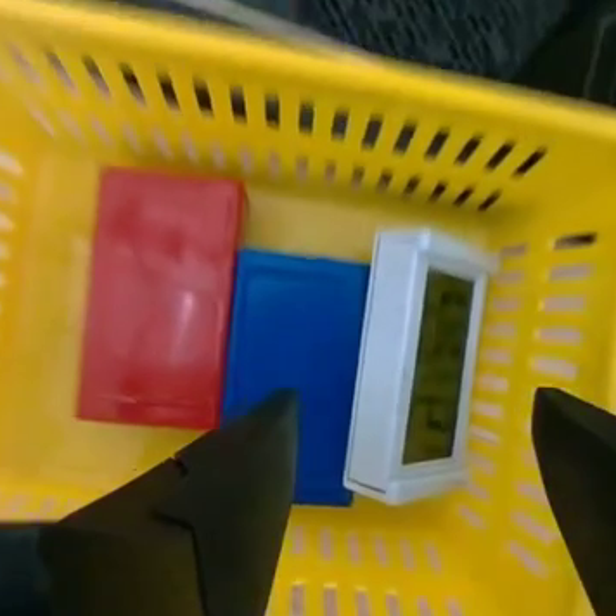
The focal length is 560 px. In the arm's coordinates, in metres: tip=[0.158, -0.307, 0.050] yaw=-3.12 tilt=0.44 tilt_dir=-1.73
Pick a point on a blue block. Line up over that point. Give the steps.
Blue block: at (298, 353)
Where the gripper would land: (399, 399)
Gap right in the picture ≈ -0.024 m
Gap up in the picture ≈ 0.011 m
Picture right, in the arm's axes = (cos(yaw), sin(yaw)) = (cos(-3.12), sin(-3.12)) = (-1.000, -0.022)
Picture up, in the arm's axes = (-sin(yaw), cos(yaw)) = (0.022, -1.000)
Move = gap right × picture right + gap up × picture up = -0.024 × (-1.000, -0.022) + 0.011 × (0.022, -1.000) = (0.024, -0.010) m
New position = tip + move = (0.158, -0.307) + (0.024, -0.010) = (0.182, -0.317) m
Distance to move = √(0.024² + (-0.010)²) = 0.026 m
Lined up already (within 0.02 m)? 0.026 ≥ 0.02, so no
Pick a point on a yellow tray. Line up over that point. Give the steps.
Yellow tray: at (322, 87)
Where the gripper would land: (399, 399)
Gap right in the picture ≈ -0.019 m
Gap up in the picture ≈ 0.061 m
Picture right, in the arm's axes = (cos(yaw), sin(yaw)) = (cos(-3.12), sin(-3.12)) = (-1.000, -0.022)
Picture up, in the arm's axes = (-sin(yaw), cos(yaw)) = (0.022, -1.000)
Move = gap right × picture right + gap up × picture up = -0.019 × (-1.000, -0.022) + 0.061 × (0.022, -1.000) = (0.020, -0.061) m
New position = tip + move = (0.158, -0.307) + (0.020, -0.061) = (0.178, -0.368) m
Distance to move = √(0.020² + (-0.061)²) = 0.064 m
Lined up already (within 0.02 m)? 0.064 ≥ 0.02, so no
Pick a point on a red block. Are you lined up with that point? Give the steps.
Red block: at (160, 296)
Where the gripper would land: (399, 399)
Gap right in the picture ≈ -0.057 m
Gap up in the picture ≈ 0.024 m
Picture right, in the arm's axes = (cos(yaw), sin(yaw)) = (cos(-3.12), sin(-3.12)) = (-1.000, -0.022)
Picture up, in the arm's axes = (-sin(yaw), cos(yaw)) = (0.022, -1.000)
Move = gap right × picture right + gap up × picture up = -0.057 × (-1.000, -0.022) + 0.024 × (0.022, -1.000) = (0.058, -0.023) m
New position = tip + move = (0.158, -0.307) + (0.058, -0.023) = (0.216, -0.330) m
Distance to move = √(0.058² + (-0.023)²) = 0.062 m
Lined up (within 0.02 m)? 0.062 ≥ 0.02, so no
